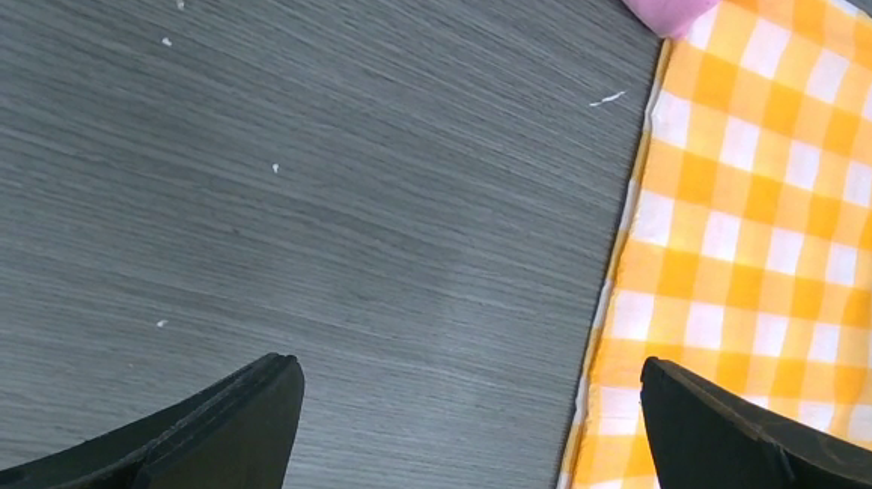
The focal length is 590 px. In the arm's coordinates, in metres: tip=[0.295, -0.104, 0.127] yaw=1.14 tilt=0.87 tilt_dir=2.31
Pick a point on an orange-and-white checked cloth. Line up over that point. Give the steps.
Orange-and-white checked cloth: at (801, 149)
Going straight down, the gripper lands at: (360, 318)
Error right in the picture ~ 0.253 m
Error up in the picture ~ 0.086 m
Picture right, in the arm's axes = (cos(yaw), sin(yaw)) = (cos(1.14), sin(1.14)) = (0.418, 0.909)
Picture up, in the arm's axes = (-sin(yaw), cos(yaw)) = (-0.909, 0.418)
Move = error right * picture right + error up * picture up = 0.253 * (0.418, 0.909) + 0.086 * (-0.909, 0.418) = (0.028, 0.266) m
New position = tip + move = (0.295, -0.104) + (0.028, 0.266) = (0.323, 0.162) m
Distance to move = sqrt(0.028**2 + 0.266**2) = 0.267 m
Lined up already (within 0.02 m)? 0.267 >= 0.02, so no
